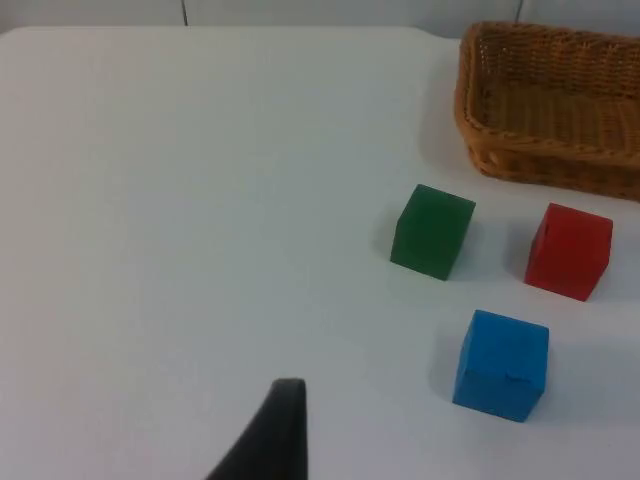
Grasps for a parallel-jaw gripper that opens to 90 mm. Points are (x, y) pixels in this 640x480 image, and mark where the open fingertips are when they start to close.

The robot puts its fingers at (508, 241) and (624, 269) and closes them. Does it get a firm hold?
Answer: Yes

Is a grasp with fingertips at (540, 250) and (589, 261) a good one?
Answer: No

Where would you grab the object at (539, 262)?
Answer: [[519, 243], [611, 268]]

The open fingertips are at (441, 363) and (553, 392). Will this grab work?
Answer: Yes

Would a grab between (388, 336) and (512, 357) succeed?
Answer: No

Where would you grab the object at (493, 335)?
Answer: [[445, 355], [551, 384]]

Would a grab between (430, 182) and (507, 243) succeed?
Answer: No

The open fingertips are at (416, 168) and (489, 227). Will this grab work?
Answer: No

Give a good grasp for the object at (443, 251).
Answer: [[390, 223], [474, 252]]

